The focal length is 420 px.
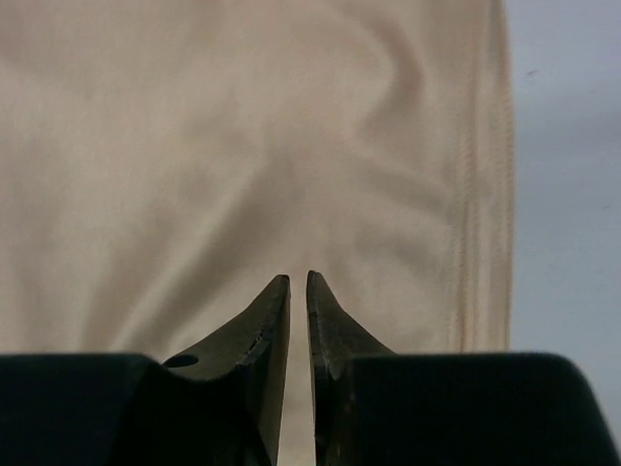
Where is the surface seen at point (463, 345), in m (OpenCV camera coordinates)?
(0.076, 0.056, 0.205)

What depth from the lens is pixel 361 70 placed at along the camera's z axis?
0.181 metres

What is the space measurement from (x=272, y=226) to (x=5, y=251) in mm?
128

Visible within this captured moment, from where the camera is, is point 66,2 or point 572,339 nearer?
point 66,2

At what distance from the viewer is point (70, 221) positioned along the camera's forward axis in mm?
192

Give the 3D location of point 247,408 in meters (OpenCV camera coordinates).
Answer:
(-0.010, 0.029, 0.067)

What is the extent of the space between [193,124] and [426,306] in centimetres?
13.8

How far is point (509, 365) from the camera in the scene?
33 millimetres

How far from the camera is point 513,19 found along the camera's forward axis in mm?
176

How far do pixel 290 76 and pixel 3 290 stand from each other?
172 millimetres

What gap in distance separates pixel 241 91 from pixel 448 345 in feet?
0.510

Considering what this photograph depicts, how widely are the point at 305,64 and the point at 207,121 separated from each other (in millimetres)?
50

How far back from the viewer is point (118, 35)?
0.178 meters

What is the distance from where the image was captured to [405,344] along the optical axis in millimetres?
205

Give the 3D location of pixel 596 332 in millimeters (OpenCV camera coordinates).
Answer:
(143, 50, 205)

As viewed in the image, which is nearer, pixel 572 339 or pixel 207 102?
pixel 207 102

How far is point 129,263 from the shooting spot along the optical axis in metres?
0.197

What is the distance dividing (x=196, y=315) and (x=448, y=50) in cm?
16.9

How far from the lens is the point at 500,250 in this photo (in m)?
0.196

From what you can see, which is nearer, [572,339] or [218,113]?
[218,113]

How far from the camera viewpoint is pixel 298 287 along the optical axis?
7.87 inches
